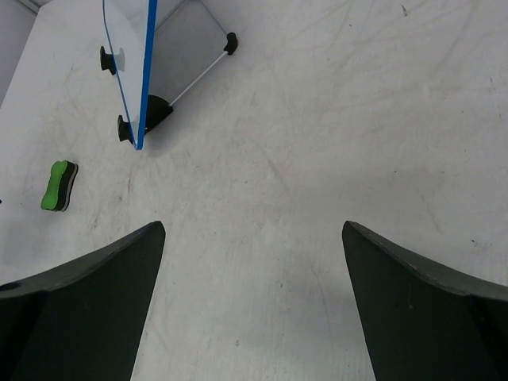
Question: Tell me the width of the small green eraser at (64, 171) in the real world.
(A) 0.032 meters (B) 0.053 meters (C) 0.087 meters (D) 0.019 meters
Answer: A

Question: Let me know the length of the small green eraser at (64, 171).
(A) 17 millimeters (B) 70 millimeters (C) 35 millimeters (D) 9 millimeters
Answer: B

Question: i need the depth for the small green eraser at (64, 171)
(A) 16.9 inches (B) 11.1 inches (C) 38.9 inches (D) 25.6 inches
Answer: A

